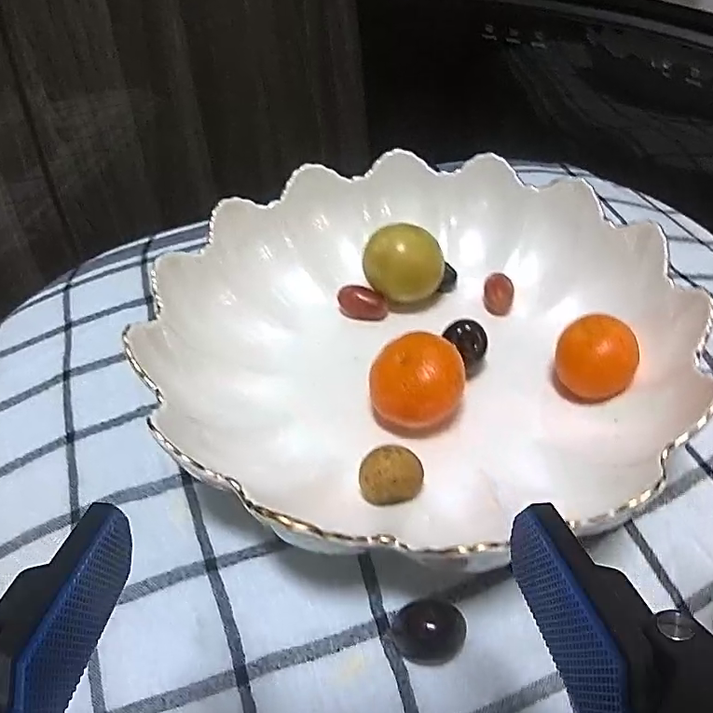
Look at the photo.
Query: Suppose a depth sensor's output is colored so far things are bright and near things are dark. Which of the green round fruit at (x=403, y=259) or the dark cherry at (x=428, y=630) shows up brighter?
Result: The green round fruit.
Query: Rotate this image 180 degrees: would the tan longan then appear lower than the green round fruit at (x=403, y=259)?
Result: No.
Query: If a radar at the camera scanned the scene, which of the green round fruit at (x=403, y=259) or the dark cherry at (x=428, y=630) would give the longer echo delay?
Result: The green round fruit.
